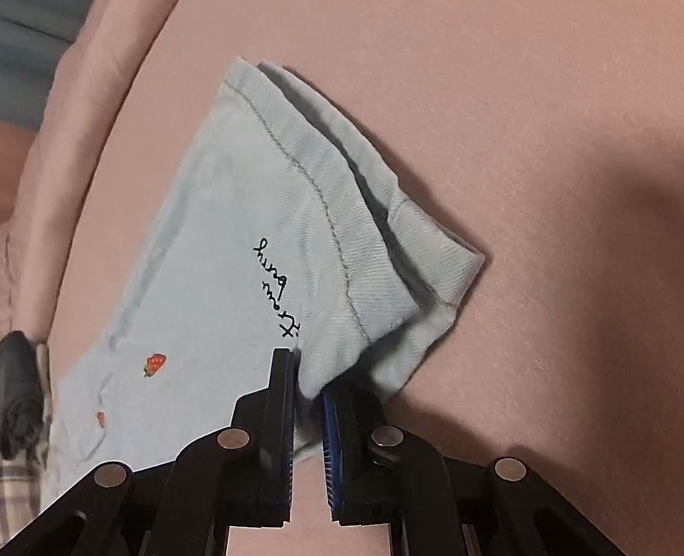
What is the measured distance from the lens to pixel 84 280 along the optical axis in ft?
1.296

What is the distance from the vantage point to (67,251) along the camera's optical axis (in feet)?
1.843

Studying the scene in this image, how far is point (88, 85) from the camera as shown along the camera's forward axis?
0.409 metres

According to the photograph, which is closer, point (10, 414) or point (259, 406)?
point (259, 406)

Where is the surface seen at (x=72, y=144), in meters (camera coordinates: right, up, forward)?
(-0.381, 0.188, 0.451)

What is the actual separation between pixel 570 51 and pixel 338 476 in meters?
0.098

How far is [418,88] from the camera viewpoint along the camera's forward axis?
0.308 ft

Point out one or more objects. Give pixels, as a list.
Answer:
- pants (226, 279)

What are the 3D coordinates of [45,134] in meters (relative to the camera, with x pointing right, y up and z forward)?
(-0.759, 0.365, 0.774)

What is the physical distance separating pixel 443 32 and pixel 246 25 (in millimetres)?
148

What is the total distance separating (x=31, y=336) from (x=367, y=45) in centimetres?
84.7

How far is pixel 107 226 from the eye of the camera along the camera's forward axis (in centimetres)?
34.0

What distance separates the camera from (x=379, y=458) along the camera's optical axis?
0.075m

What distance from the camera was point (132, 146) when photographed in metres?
0.322

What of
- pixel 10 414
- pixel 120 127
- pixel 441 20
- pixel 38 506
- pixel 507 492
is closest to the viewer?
pixel 507 492

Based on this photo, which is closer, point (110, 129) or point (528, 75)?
point (528, 75)

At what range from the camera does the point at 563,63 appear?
0.212 feet

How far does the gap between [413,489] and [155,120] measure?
12.38 inches
